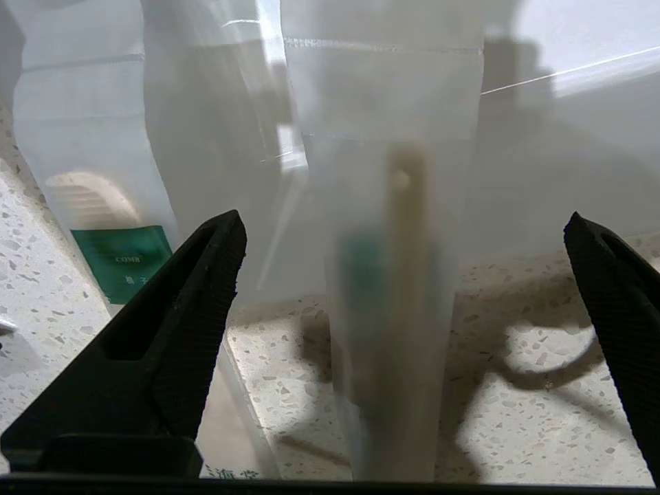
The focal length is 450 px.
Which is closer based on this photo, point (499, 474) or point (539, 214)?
point (539, 214)

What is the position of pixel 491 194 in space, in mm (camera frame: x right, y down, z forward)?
(53, -17, 141)

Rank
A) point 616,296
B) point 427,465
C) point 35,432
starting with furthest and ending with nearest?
point 427,465 → point 616,296 → point 35,432

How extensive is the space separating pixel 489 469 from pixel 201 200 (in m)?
0.157

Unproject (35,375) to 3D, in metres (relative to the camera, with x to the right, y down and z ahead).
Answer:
(-0.114, 0.050, 0.183)

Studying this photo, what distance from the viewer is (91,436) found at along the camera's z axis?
0.064 meters

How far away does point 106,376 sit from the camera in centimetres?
7.4

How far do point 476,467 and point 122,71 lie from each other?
0.189m

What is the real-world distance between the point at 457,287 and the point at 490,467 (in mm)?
99

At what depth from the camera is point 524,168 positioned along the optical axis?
14.2 centimetres

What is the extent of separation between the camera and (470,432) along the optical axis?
0.553 feet

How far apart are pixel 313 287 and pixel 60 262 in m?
0.079

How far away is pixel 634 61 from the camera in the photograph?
0.145 metres

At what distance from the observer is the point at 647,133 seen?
13.3 centimetres

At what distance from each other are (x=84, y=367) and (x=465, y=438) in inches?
5.69

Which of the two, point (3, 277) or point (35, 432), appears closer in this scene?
point (35, 432)

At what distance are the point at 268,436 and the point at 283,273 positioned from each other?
7.9cm

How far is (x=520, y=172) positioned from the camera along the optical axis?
0.465 ft

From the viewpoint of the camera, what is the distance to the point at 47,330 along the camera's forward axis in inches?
6.54

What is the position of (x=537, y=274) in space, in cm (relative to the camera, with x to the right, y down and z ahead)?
(6.0, 0.8, 12.5)

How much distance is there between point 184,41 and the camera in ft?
0.454

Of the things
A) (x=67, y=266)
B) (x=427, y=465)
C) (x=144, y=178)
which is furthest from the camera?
(x=427, y=465)
